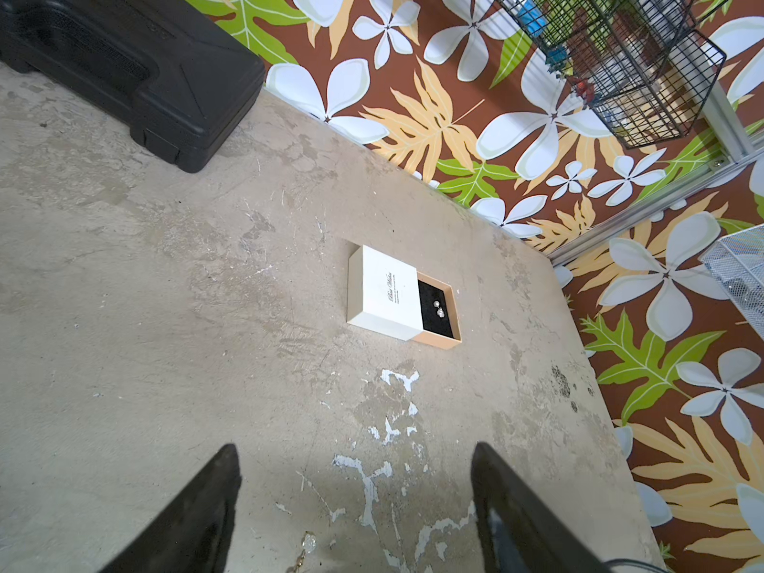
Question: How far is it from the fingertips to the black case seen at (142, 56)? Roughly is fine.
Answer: That's about 393 mm.

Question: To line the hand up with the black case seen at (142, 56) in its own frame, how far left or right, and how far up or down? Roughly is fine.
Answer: The gripper should go 210 mm to the left and 130 mm up.

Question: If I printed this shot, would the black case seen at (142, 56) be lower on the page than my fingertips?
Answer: No.

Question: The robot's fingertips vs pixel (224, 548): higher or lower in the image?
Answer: The robot's fingertips are higher in the image.

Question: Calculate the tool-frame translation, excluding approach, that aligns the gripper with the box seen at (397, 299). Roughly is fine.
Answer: In the gripper's own frame, pointing the fingers straight at the box seen at (397, 299) calls for a shift of 46 mm to the right and 111 mm down.

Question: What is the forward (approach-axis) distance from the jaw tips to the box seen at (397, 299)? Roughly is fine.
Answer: Roughly 285 mm.

